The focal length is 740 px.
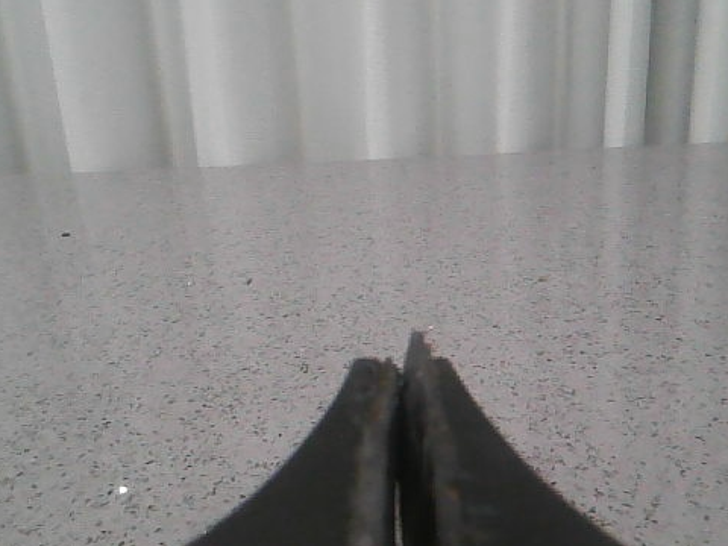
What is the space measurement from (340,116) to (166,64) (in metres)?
0.18

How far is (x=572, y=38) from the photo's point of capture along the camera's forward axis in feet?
2.35

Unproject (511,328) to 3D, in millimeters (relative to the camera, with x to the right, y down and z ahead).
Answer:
(74, 28, 372)

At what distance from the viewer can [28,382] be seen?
358 millimetres

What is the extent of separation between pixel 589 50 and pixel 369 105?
224 millimetres

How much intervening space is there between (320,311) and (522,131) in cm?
41.0

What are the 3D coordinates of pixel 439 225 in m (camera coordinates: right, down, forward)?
(0.054, -0.034, 0.533)

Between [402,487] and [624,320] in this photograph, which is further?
[624,320]

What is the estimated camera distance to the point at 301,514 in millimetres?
74

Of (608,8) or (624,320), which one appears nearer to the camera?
(624,320)

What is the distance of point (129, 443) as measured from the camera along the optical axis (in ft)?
1.00

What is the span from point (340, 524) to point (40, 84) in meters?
0.78

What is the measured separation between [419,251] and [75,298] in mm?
211

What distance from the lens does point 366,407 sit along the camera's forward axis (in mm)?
101

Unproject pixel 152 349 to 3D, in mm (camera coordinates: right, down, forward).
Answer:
(-105, 38, 380)

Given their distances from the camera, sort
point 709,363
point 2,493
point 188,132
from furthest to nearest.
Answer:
point 188,132, point 709,363, point 2,493

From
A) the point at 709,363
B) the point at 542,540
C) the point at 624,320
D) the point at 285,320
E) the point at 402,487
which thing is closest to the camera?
the point at 542,540

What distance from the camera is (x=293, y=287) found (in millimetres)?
442

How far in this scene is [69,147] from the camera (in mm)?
754

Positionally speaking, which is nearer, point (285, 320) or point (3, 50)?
point (285, 320)

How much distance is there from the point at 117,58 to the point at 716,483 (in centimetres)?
66.3

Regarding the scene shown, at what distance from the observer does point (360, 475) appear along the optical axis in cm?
8.2

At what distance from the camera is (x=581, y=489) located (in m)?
0.26
